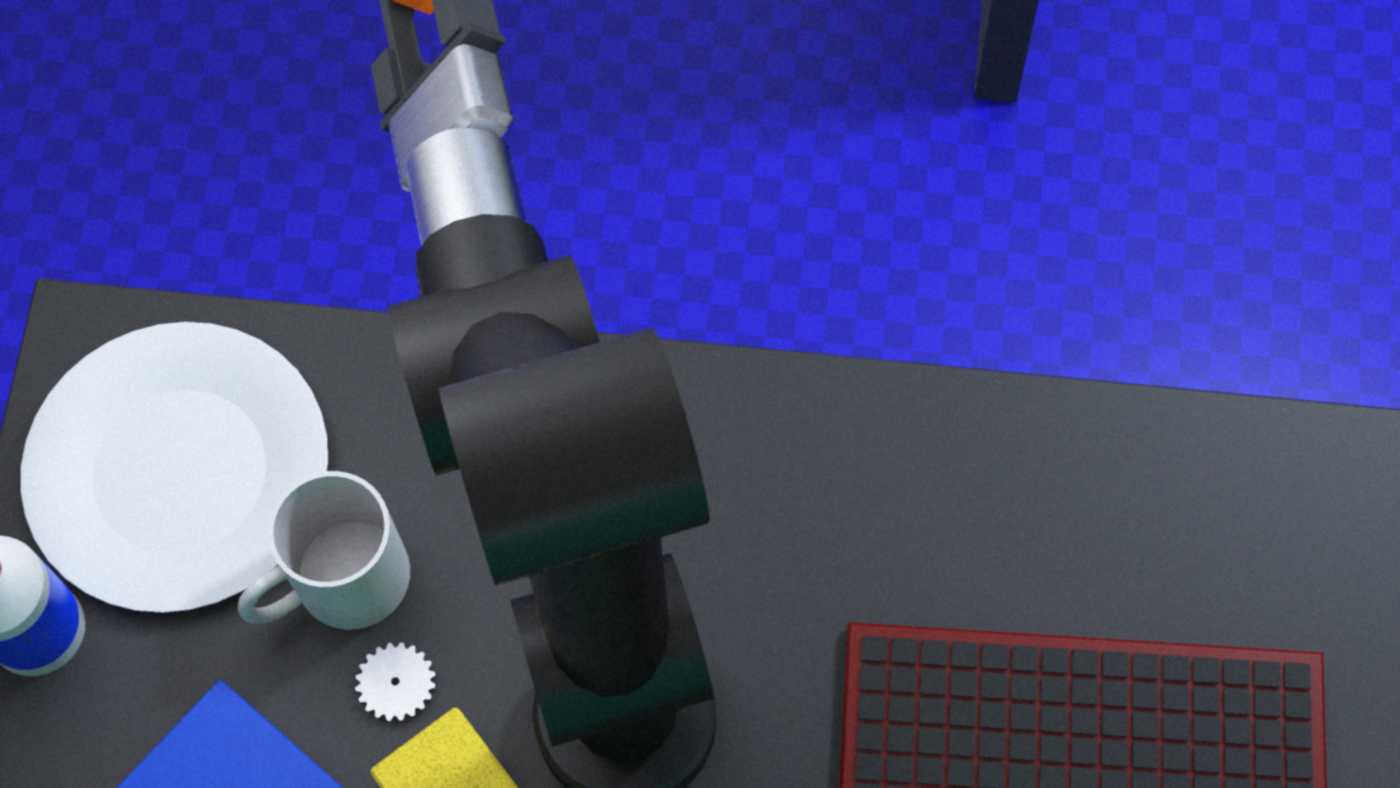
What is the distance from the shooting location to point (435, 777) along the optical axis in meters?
1.439

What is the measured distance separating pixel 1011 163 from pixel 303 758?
1.231 meters

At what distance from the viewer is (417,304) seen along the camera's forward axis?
1.147 meters

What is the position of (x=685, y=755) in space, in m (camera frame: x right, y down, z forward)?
(-0.009, 0.223, 1.447)

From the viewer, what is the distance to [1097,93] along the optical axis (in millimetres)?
2477

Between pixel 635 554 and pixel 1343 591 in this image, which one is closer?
pixel 635 554

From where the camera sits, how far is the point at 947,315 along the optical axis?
2.387 meters

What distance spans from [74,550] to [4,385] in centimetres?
91.1

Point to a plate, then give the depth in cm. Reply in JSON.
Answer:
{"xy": [169, 464], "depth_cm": 155.6}

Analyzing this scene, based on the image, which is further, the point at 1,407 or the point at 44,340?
the point at 1,407

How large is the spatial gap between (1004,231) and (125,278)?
908 millimetres

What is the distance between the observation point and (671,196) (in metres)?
2.442

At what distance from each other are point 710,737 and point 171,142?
1.262 m

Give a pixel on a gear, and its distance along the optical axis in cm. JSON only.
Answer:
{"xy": [391, 671], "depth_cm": 149.8}

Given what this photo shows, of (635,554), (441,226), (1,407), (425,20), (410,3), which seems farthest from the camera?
(425,20)

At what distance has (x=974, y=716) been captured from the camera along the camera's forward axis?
4.824 feet

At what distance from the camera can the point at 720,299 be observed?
94.41 inches

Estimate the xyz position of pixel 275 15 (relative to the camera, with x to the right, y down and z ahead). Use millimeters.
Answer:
(-458, -408, 2531)

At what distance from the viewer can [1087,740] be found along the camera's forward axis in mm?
1463
